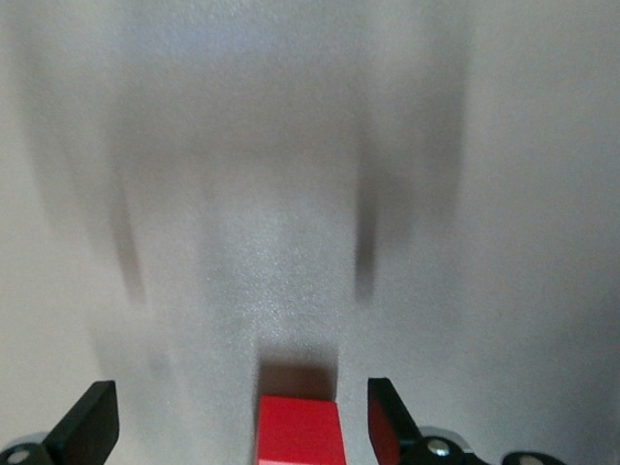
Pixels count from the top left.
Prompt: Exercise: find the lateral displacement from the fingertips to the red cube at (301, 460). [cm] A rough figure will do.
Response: 2 cm to the right.

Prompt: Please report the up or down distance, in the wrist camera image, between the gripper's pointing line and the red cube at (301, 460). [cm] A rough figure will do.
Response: 3 cm down.

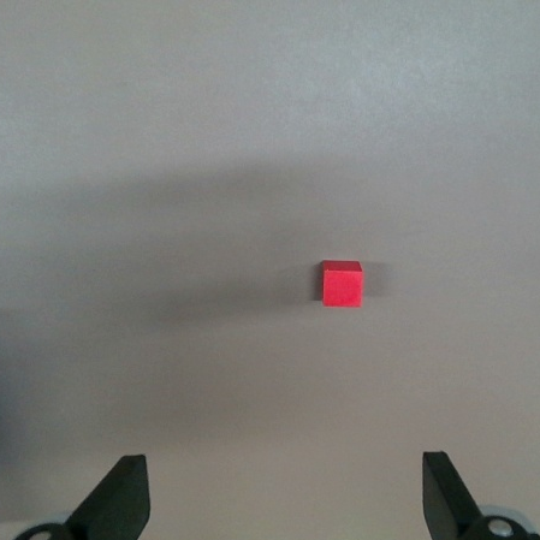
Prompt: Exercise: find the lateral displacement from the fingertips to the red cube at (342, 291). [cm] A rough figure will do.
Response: 4 cm to the right.

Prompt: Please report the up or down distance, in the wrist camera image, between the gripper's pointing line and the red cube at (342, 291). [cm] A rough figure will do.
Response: 3 cm up.

